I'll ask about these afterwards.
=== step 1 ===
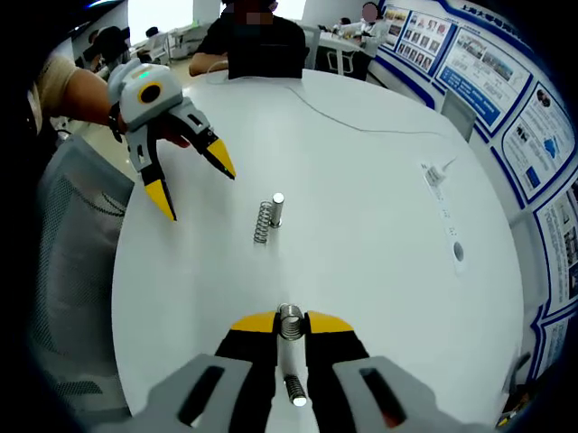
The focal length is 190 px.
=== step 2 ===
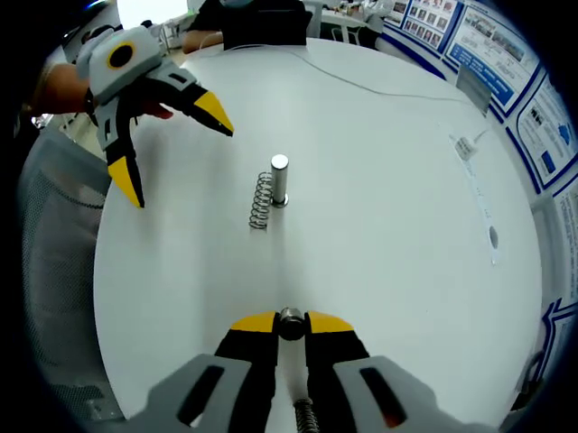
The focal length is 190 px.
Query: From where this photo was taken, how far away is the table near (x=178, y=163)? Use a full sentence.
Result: The table near (x=178, y=163) lies at roughly 184 millimetres from the camera.
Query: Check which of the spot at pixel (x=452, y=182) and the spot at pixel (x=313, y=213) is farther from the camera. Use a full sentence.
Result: Depth comparison of the spot at pixel (x=452, y=182) and the spot at pixel (x=313, y=213): the farther is the spot at pixel (x=452, y=182).
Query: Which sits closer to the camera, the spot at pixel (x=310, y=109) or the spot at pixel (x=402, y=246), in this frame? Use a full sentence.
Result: In the depth comparison of the spot at pixel (x=310, y=109) and the spot at pixel (x=402, y=246), the closer one is the spot at pixel (x=402, y=246).
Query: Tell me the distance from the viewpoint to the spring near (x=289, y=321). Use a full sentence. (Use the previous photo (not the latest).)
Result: In camera coordinates, the spring near (x=289, y=321) has a depth of 110 millimetres.
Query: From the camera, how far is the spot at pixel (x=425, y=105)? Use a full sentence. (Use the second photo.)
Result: The scene depth at the spot at pixel (x=425, y=105) is 285 millimetres.
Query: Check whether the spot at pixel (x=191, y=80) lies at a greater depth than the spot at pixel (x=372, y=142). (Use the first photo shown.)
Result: yes
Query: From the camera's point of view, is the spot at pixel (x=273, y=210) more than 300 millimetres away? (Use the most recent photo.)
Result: no
